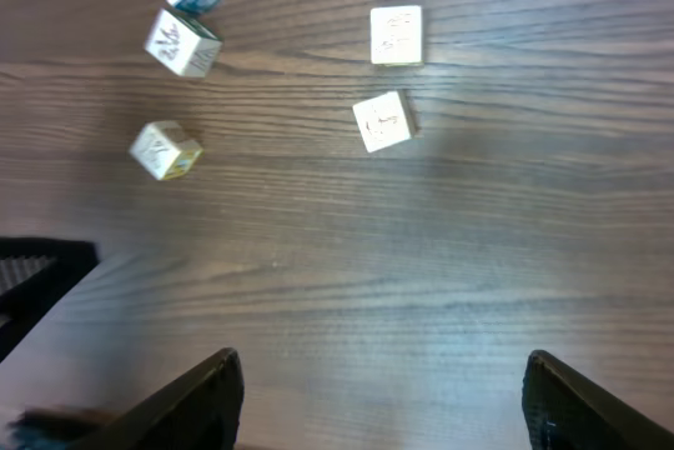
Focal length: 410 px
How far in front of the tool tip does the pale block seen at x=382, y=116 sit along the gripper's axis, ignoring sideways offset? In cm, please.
18.1
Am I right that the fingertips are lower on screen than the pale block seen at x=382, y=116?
yes
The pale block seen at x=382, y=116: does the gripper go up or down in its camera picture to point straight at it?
up
